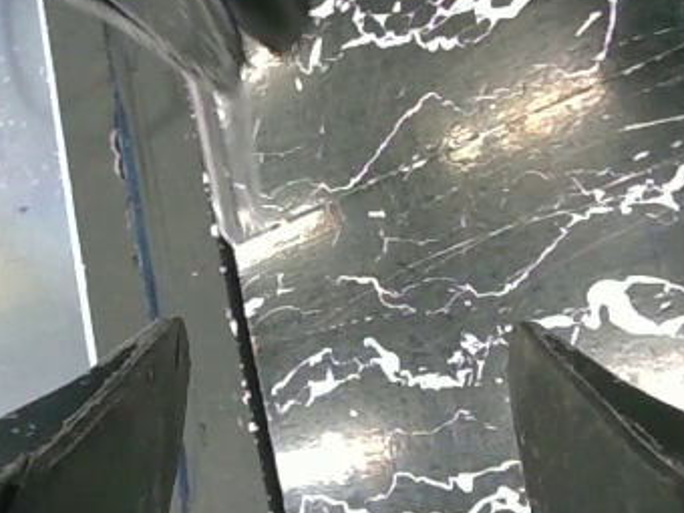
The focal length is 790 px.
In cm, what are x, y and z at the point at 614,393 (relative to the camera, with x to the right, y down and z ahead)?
(3.6, 1.8, 10.4)

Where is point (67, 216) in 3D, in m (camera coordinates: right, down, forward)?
(-0.169, -0.025, 0.487)

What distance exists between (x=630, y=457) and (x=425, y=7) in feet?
0.877

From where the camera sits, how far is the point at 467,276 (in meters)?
0.306

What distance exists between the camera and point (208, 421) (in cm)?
40.2

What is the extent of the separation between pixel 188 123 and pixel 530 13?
19.8 cm

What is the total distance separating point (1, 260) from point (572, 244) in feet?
1.354

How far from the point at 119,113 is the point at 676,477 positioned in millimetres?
424

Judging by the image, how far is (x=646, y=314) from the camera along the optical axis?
0.856 feet

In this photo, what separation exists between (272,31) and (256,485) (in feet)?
0.872

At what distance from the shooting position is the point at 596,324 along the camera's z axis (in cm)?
27.2

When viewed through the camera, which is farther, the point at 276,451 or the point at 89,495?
the point at 276,451

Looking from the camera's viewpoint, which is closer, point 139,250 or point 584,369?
point 584,369

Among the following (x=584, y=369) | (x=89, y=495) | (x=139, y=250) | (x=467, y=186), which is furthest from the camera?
(x=139, y=250)

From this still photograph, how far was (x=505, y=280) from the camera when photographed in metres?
0.295

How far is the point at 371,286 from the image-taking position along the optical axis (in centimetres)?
33.7

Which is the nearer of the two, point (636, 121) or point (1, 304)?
point (636, 121)

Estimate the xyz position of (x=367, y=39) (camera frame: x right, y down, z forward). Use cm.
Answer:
(1.1, -9.4, 34.0)

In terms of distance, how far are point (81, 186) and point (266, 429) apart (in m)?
0.201

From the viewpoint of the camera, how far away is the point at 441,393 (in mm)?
314

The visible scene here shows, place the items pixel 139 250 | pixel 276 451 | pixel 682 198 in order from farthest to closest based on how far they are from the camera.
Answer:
pixel 139 250, pixel 276 451, pixel 682 198

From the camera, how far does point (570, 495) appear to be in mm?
105

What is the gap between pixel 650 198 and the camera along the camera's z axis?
0.854 feet
